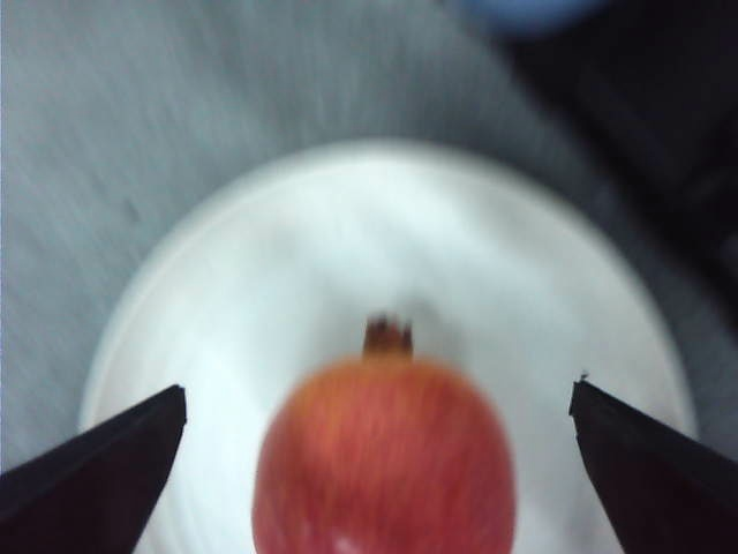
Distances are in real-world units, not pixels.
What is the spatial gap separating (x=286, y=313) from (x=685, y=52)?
0.564ft

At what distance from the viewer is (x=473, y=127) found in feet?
0.662

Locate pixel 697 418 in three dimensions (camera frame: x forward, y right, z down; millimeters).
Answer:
(186, 113, 51)

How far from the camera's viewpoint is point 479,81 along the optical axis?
8.01 inches

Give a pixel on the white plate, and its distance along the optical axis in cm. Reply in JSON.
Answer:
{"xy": [288, 277], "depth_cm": 19.7}

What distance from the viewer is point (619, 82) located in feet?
0.585

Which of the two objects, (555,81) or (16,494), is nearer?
(16,494)

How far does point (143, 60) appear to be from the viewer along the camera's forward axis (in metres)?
0.210

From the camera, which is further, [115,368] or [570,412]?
[115,368]

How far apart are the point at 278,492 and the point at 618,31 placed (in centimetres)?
17.6

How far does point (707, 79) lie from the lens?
7.15 inches

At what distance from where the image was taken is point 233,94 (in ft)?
0.681

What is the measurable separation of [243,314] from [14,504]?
4.93 inches

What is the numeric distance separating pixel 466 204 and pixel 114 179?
13.7cm

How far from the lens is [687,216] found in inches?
7.01

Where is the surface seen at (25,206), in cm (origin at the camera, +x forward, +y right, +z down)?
(20.5, -13.9, -2.7)

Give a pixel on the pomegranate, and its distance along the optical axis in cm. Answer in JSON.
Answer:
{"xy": [385, 463], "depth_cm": 12.1}

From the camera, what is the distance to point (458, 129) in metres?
0.202

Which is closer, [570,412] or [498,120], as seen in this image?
[570,412]
